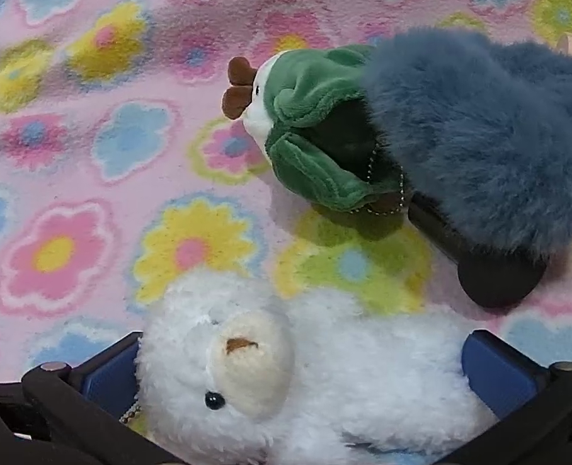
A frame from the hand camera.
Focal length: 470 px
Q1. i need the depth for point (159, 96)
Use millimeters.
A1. The depth is 264mm.

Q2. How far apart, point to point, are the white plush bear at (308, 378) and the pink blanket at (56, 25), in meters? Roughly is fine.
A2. Roughly 0.28m in a straight line.

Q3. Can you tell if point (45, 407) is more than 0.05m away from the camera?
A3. yes

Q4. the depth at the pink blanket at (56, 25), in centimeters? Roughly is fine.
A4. Somewhere near 27cm.

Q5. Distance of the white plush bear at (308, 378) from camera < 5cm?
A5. no

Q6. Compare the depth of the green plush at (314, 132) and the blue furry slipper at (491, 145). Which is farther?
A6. The farther one is the green plush.

